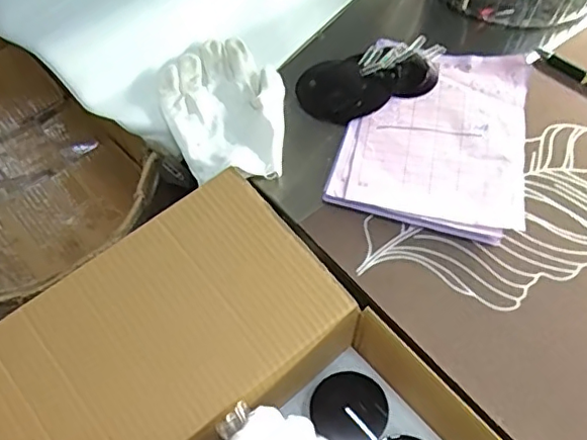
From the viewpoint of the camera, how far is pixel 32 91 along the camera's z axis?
0.764 meters

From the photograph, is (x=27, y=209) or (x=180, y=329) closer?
(x=180, y=329)

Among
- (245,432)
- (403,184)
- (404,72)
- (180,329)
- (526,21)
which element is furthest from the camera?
(526,21)

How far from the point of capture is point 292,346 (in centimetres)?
42.7

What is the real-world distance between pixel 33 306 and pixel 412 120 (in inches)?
14.56

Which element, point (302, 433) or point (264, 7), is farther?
point (264, 7)

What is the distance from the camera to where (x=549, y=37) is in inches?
26.60

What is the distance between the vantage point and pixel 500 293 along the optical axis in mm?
468

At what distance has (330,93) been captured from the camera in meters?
0.678

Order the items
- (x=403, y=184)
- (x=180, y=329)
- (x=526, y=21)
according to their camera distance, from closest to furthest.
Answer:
(x=180, y=329) < (x=403, y=184) < (x=526, y=21)

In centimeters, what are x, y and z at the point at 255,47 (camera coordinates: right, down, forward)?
(-4.0, -17.4, 60.3)

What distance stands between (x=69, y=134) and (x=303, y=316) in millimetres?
445

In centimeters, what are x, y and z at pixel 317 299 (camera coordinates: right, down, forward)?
(1.8, 6.1, 44.2)

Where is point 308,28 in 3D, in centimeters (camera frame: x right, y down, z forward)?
(1.5, -20.4, 64.3)

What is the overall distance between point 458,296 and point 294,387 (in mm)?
154

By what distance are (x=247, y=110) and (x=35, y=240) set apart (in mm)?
280

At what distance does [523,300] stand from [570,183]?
130mm

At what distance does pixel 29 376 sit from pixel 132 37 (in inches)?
13.08

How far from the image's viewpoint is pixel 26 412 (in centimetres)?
39.8

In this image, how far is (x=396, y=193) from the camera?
509mm

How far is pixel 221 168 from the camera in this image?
0.502 meters

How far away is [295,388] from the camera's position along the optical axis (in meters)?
0.488
